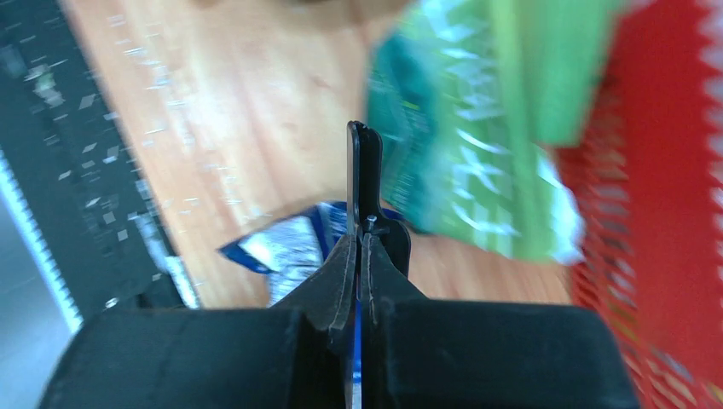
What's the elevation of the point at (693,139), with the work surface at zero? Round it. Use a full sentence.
Relative to the work surface, the height of the point at (693,139) is 18cm.

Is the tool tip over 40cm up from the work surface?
No

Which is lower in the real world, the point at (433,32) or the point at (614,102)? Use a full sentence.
The one that's lower is the point at (614,102).

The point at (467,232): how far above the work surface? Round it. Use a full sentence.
Measured up from the work surface, the point at (467,232) is at 16cm.

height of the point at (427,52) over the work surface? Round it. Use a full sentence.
Measured up from the work surface, the point at (427,52) is at 16cm.

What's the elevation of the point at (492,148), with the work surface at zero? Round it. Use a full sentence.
Relative to the work surface, the height of the point at (492,148) is 18cm.

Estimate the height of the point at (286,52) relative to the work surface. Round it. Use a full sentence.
Relative to the work surface, the height of the point at (286,52) is 0cm.

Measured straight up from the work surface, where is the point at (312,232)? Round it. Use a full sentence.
The point at (312,232) is 7cm above the work surface.

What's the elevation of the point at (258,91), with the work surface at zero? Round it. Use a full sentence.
Relative to the work surface, the height of the point at (258,91) is 0cm.

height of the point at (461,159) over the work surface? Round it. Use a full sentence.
Relative to the work surface, the height of the point at (461,159) is 16cm.

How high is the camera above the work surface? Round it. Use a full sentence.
The camera is 39cm above the work surface.

